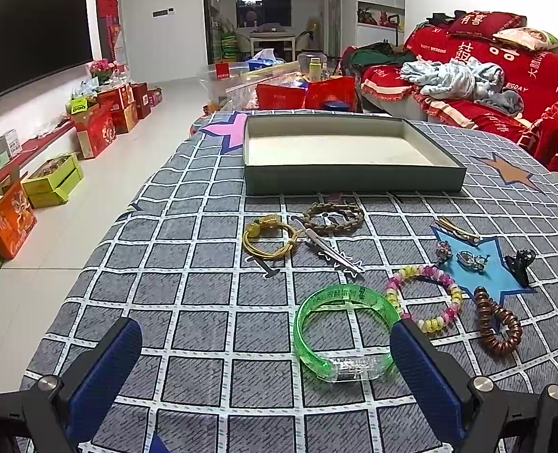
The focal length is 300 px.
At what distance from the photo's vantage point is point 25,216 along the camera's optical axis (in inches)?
44.97

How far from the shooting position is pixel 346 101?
3.210 feet

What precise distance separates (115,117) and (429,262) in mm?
2712

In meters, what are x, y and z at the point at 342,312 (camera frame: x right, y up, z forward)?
(0.047, -0.062, 0.208)

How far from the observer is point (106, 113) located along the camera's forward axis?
80.44 inches

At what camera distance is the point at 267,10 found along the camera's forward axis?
4.671 m

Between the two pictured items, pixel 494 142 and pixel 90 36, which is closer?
pixel 494 142

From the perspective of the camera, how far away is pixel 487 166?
43.5 cm

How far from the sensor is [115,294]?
21.7 centimetres

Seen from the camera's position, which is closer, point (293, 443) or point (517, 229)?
point (293, 443)

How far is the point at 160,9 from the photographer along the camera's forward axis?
3.545 metres

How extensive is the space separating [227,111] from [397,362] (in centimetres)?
63.1

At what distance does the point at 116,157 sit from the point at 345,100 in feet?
5.494

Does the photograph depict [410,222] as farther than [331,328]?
Yes

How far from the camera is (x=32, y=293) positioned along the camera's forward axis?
87.3 cm

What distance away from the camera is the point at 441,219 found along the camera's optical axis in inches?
11.79

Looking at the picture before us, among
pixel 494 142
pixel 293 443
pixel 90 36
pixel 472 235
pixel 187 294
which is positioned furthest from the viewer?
pixel 90 36

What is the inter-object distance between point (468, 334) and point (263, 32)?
241.62 inches

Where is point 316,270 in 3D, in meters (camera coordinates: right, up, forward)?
(0.031, -0.036, 0.243)

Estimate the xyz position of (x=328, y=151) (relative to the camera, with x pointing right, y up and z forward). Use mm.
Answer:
(75, 113, 437)

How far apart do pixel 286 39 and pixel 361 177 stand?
233.41 inches

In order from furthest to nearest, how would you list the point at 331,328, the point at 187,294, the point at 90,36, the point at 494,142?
1. the point at 90,36
2. the point at 494,142
3. the point at 187,294
4. the point at 331,328

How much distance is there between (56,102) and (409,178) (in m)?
2.772
